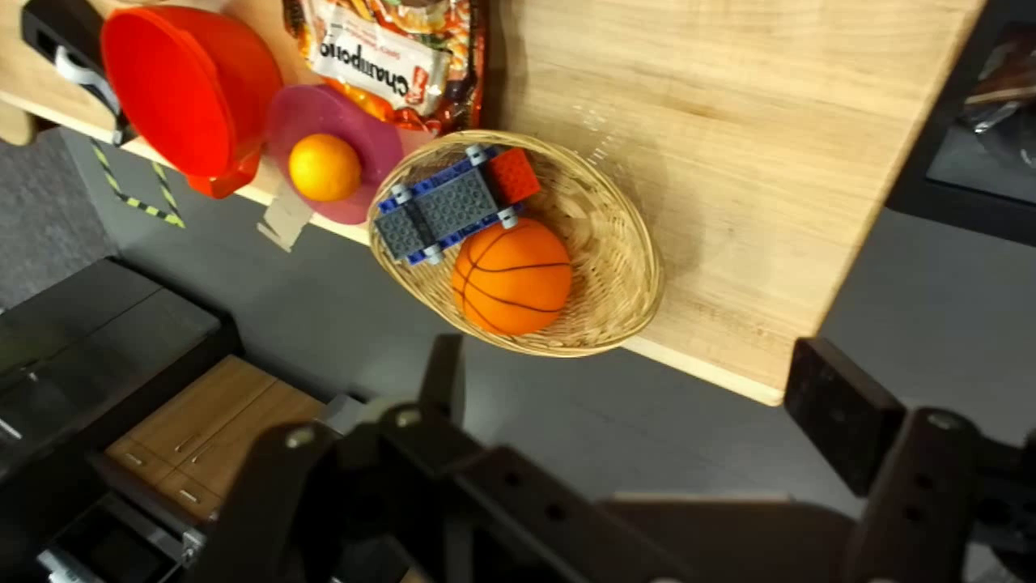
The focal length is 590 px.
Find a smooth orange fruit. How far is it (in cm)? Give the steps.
Position in the image: (323, 167)
Endpoints: (287, 168), (361, 168)
Span in the image = 361 − 287 = 74 px
True span ≈ 5.7 cm
Depth = focal length × true span ÷ span in the image = 590 × 5.7 ÷ 74 = 45.4 cm
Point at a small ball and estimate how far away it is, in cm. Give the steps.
Position in the image: (513, 275)
Endpoints: (456, 300), (570, 259)
Span in the image = √((570 − 456)² + (300 − 259)²) = 121 px
True span ≈ 8.5 cm
Depth = focal length × true span ÷ span in the image = 590 × 8.5 ÷ 121 = 41.4 cm
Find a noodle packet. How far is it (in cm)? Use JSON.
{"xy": [389, 61], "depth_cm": 39.6}
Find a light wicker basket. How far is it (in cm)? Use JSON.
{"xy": [606, 266], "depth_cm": 43.3}
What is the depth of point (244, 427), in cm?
252.6
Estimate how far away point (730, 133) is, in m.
0.356
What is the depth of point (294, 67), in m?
0.498
